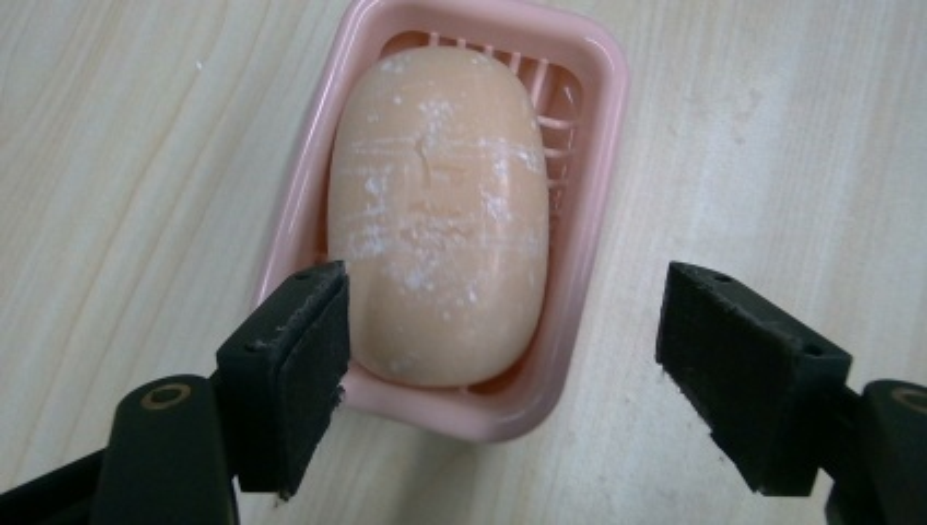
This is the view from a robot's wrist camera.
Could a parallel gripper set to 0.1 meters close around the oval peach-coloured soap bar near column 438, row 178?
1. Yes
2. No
1. Yes
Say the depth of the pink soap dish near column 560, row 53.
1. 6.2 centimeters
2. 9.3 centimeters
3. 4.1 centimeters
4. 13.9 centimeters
4. 13.9 centimeters
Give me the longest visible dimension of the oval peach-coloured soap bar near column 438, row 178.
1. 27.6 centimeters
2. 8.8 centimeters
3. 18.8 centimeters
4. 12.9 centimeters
2. 8.8 centimeters
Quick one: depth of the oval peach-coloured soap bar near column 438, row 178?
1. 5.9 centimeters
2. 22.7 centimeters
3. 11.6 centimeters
3. 11.6 centimeters
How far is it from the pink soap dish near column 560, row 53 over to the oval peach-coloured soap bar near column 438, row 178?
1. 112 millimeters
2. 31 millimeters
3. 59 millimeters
3. 59 millimeters
